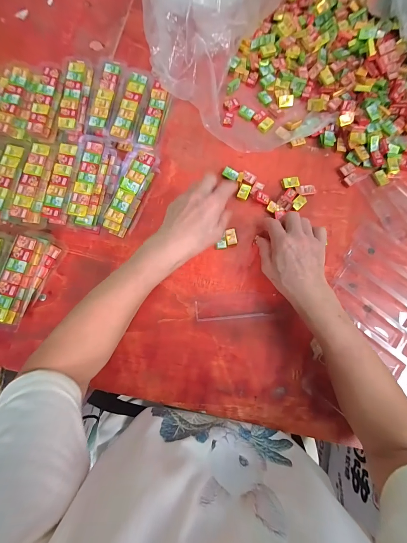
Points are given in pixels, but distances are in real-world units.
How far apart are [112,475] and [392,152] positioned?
609mm

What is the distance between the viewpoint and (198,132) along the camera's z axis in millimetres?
445

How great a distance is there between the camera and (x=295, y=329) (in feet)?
1.29

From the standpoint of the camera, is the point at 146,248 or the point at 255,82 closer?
the point at 146,248

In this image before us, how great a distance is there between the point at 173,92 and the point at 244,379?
47.2 cm

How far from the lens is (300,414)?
0.37m

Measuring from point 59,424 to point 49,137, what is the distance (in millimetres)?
413

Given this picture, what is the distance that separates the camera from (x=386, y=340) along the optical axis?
389mm

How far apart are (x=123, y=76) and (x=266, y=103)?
0.25 meters

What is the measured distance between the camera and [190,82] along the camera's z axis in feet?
1.41

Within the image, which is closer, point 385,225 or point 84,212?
point 84,212

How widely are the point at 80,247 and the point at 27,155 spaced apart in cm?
15.9

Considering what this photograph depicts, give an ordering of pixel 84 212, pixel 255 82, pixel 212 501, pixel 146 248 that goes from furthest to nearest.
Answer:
1. pixel 255 82
2. pixel 84 212
3. pixel 146 248
4. pixel 212 501

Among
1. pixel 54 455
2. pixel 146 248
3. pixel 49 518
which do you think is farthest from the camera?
pixel 146 248

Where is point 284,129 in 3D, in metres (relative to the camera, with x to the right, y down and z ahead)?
(0.141, -0.246, 0.445)

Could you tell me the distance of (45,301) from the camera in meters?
0.39

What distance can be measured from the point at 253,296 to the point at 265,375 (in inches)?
4.59

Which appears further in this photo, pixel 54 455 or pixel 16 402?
pixel 16 402

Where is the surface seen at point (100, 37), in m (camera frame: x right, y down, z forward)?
(-0.193, -0.437, 0.479)

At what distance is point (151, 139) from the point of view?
0.42 metres

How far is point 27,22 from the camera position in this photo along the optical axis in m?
0.48

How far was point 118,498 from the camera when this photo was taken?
20.2cm

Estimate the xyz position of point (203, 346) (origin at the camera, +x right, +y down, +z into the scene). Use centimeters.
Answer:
(0.0, 11.1, 38.4)
